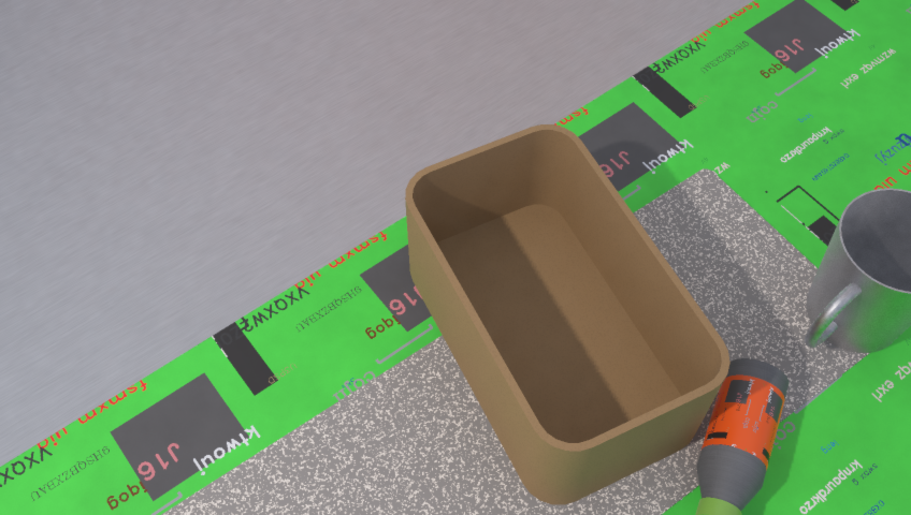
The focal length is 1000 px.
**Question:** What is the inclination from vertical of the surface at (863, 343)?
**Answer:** 4°

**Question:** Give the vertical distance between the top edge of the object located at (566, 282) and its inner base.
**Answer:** 102 mm

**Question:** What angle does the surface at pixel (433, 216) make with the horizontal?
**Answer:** 90°

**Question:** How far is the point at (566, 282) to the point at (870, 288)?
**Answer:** 234 mm

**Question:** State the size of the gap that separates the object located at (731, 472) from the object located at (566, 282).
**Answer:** 5 mm

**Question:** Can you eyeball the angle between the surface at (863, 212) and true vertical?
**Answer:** 4°

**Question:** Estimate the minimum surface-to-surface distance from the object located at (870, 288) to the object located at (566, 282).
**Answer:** 85 mm

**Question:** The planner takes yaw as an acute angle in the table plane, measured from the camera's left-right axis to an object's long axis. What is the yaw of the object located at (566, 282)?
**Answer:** 64°

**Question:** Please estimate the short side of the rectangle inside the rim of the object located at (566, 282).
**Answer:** 137 mm

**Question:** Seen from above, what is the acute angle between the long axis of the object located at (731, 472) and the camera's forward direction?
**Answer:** 22°

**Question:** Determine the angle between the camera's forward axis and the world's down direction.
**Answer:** 32°

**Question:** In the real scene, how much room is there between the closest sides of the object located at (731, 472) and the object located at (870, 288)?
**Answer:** 31 mm

